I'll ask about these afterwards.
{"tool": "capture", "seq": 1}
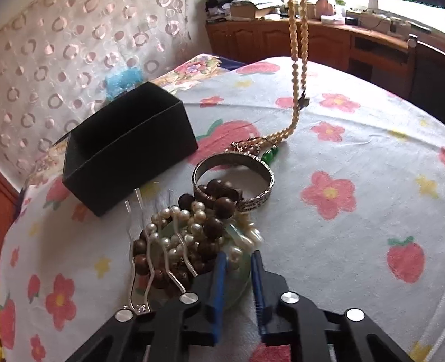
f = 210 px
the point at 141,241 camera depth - 13 centimeters
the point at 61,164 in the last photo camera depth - 89 centimeters
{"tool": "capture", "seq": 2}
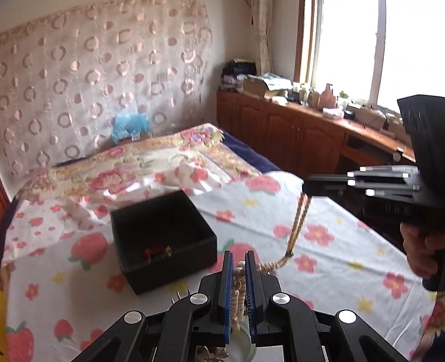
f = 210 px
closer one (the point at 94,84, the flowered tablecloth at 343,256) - the flowered tablecloth at 343,256
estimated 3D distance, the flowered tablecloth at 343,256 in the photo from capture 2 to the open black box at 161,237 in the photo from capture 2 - 30 centimeters
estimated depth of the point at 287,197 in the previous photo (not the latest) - 15 centimeters
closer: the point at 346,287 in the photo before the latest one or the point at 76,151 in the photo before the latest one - the point at 346,287 in the photo before the latest one
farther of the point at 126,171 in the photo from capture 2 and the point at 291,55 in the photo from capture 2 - the point at 291,55 in the photo from capture 2
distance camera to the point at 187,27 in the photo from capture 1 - 170 centimeters
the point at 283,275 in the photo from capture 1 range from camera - 12 centimeters
